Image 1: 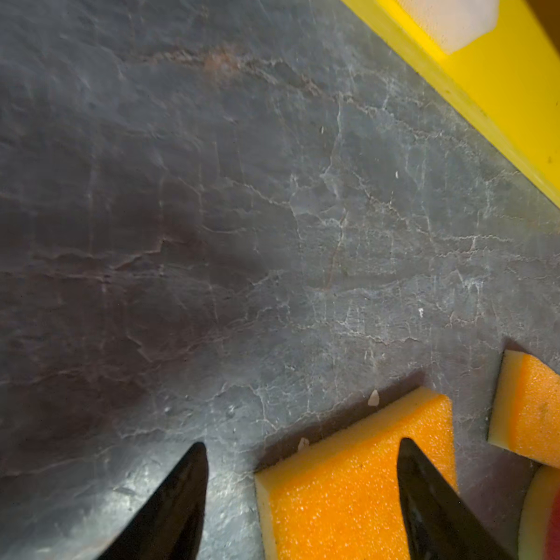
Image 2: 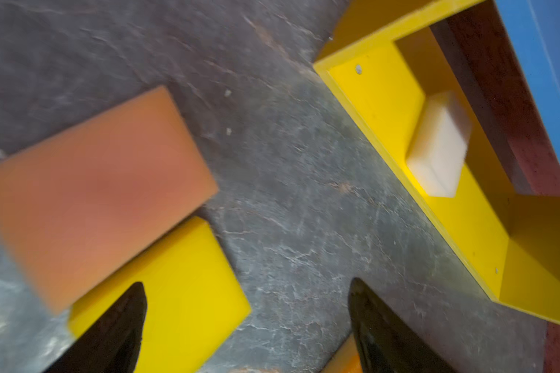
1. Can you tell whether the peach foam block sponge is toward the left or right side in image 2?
Left.
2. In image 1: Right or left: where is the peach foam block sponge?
Right.
